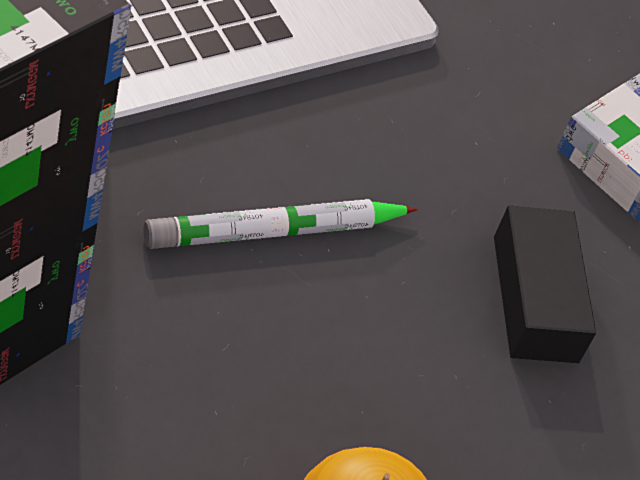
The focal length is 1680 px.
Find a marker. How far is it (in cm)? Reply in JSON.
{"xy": [268, 223], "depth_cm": 81.5}
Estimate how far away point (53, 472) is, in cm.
72.3
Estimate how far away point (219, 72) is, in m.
0.87
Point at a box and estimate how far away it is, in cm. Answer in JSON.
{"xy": [543, 285], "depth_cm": 80.6}
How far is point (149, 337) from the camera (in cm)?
77.6
